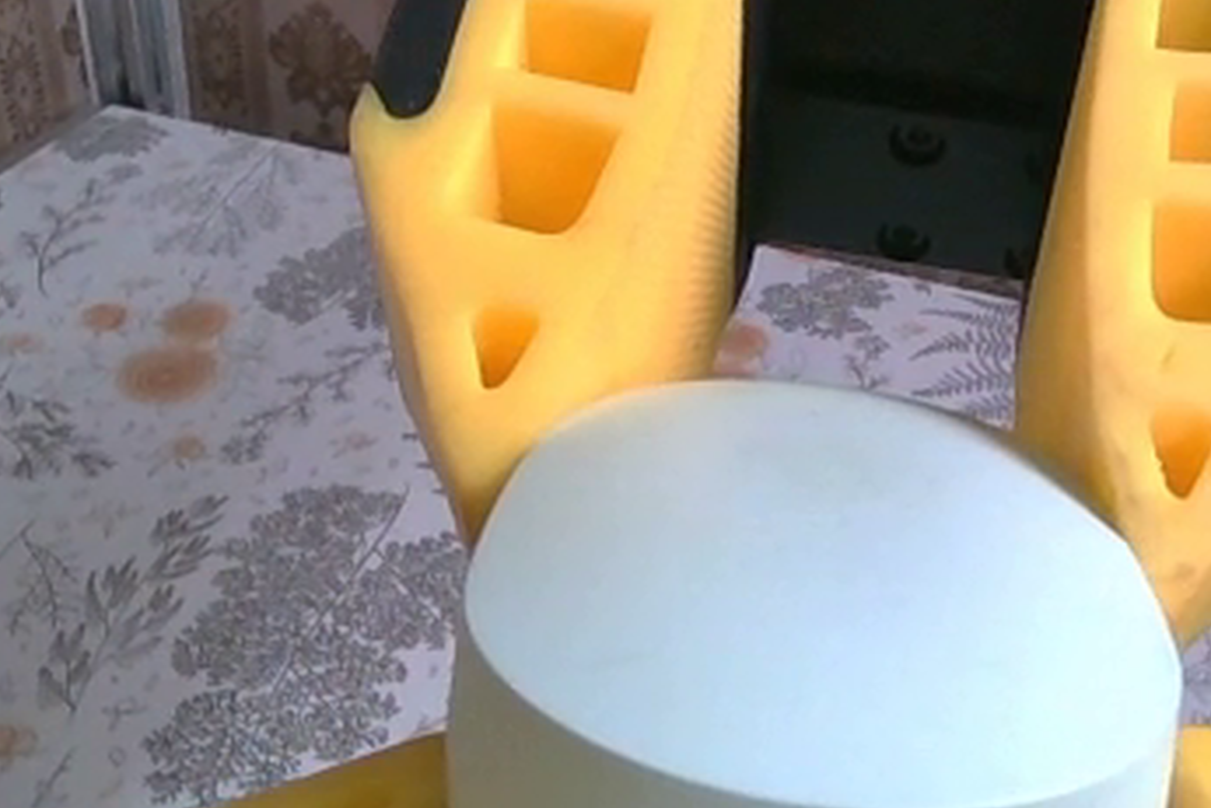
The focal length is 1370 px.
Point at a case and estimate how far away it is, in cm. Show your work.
Location: (810, 711)
Edges: (449, 755), (1174, 755)
Span in the image = 1174 - 449 = 725 px
Real span ≈ 3.7 cm
Distance = focal length × real span / span in the image = 1370 × 3.7 / 725 = 7.0 cm
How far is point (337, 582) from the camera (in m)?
0.50
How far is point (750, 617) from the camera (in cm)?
7.0
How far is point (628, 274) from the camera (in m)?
0.10
